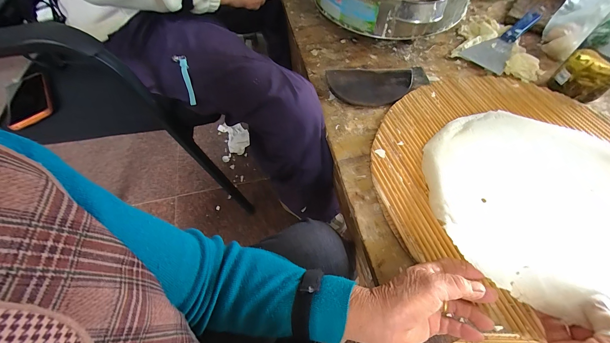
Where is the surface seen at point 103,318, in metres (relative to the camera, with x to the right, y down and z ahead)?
(-0.129, 0.094, 0.167)

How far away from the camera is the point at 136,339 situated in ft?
0.599

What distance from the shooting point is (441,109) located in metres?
0.485

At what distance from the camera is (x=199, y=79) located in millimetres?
485

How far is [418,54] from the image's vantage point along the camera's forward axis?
0.601 metres

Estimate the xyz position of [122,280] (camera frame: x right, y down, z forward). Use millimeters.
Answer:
(-128, 76, 183)

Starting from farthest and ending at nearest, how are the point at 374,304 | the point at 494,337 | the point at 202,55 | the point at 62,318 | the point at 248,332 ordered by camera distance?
the point at 494,337
the point at 202,55
the point at 248,332
the point at 374,304
the point at 62,318

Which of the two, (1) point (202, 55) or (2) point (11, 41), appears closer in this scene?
(2) point (11, 41)

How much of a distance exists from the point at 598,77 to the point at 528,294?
1.527ft

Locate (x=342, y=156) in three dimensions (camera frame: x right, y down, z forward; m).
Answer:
(0.066, -0.026, 0.454)

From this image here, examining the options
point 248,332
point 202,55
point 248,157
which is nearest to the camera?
point 248,332

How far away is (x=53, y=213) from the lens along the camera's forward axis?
0.515 ft

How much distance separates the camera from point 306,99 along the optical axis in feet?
1.481

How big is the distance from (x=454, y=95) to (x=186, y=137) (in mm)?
577

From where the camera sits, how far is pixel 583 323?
25.3 cm

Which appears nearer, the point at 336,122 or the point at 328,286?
the point at 328,286

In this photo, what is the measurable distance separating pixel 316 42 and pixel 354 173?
38.4 cm

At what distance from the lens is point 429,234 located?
35.7 centimetres

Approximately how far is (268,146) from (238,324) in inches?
12.71

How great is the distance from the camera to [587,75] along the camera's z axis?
1.573 feet

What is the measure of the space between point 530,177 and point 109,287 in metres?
0.527

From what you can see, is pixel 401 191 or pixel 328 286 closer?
pixel 328 286

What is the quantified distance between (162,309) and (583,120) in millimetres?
693
